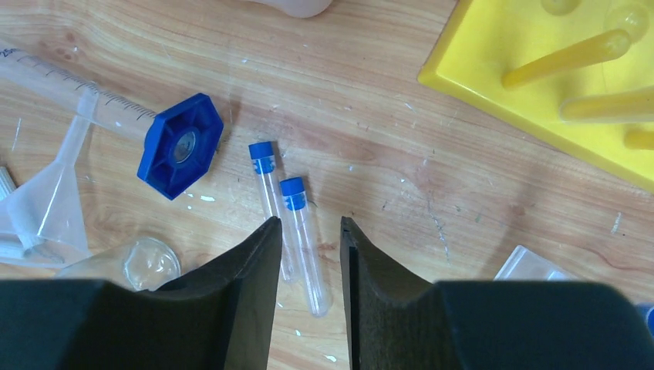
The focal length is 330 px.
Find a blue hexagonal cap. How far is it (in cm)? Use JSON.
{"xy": [183, 138], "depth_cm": 16.6}
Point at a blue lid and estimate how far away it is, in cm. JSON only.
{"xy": [262, 148], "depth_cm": 18.1}
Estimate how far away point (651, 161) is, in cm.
15.7
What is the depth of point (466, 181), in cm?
18.1
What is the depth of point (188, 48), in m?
0.188
